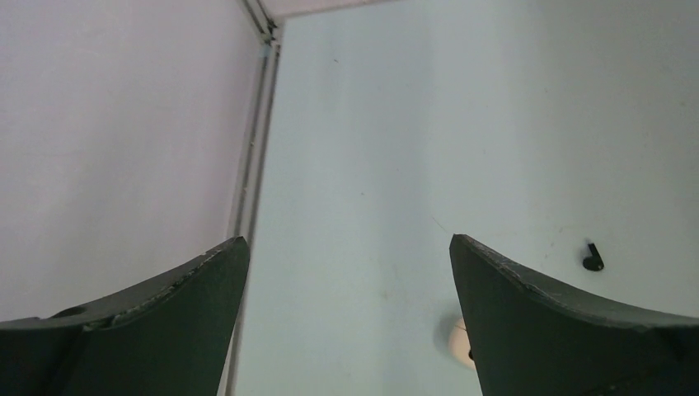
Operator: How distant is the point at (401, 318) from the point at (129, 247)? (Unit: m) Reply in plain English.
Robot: It's about 0.293 m.
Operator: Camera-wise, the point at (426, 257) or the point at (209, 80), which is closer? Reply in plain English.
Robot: The point at (426, 257) is closest.
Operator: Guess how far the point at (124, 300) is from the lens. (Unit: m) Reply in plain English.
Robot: Approximately 0.082 m.
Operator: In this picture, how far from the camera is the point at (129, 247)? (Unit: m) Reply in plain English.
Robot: The point at (129, 247) sits about 0.358 m away.
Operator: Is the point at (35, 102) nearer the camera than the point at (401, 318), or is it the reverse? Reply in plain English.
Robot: Closer: the point at (35, 102)
